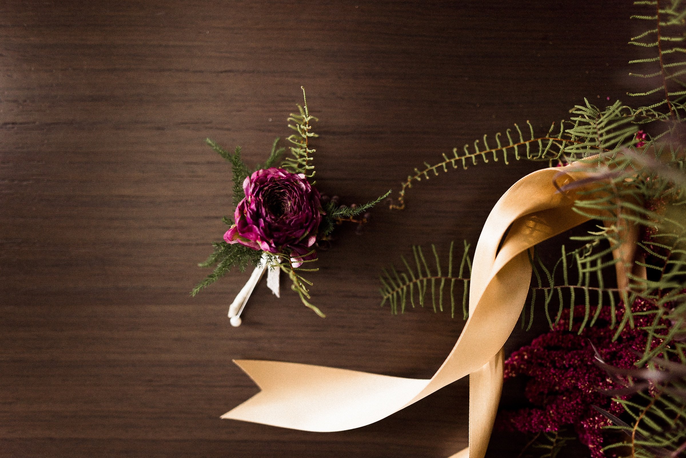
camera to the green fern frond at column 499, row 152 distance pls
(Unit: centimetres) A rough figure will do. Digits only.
28
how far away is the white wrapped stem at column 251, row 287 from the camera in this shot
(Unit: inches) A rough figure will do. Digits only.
11
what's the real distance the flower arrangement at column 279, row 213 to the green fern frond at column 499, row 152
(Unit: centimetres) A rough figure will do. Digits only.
12
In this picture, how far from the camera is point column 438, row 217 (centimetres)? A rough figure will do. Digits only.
28
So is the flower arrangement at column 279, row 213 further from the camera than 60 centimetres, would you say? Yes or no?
No.
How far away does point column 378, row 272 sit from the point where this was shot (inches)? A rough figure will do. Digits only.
11
